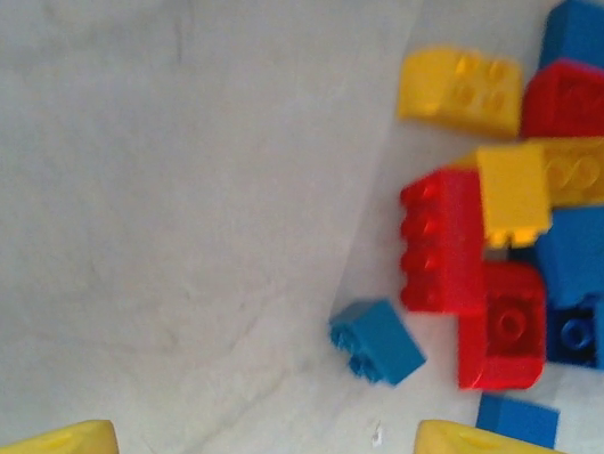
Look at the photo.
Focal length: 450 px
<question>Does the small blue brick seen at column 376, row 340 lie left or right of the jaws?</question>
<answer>Right.</answer>
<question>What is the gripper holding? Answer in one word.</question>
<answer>Nothing</answer>
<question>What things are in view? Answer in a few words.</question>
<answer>Toy bricks, gripper fingertips, pale surface</answer>
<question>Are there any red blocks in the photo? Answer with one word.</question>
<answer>Yes</answer>
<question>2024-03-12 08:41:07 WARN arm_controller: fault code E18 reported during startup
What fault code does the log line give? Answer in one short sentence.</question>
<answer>The fault code is E18.</answer>
